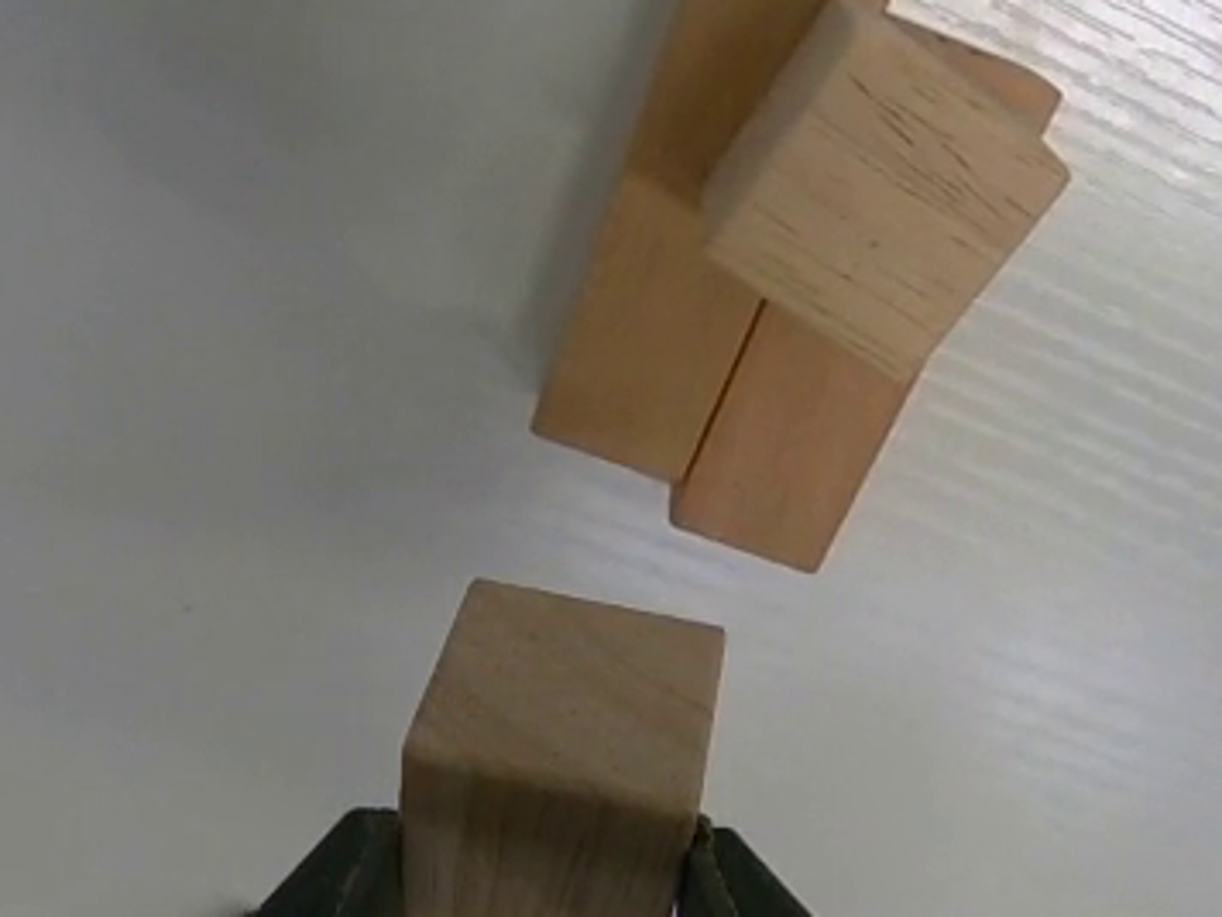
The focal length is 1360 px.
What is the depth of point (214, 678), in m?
0.245
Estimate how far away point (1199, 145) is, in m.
0.182
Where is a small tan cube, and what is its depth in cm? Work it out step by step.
Position in the image: (561, 729)
Opposite edges: (405, 745), (700, 810)
Size in the image = sqrt((700 - 405)^2 + (810 - 745)^2) = 302 px
Physical size: about 3.0 cm
Depth = focal length * physical size / size in the image = 1360 * 3.0 / 302 = 13.5 cm
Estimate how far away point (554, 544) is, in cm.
22.4
